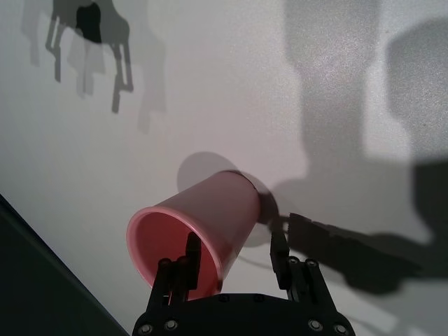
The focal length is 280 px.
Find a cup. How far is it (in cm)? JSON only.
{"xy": [211, 218], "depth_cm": 15.1}
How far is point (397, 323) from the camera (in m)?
0.191
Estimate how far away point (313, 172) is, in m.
0.185
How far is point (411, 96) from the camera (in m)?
0.147
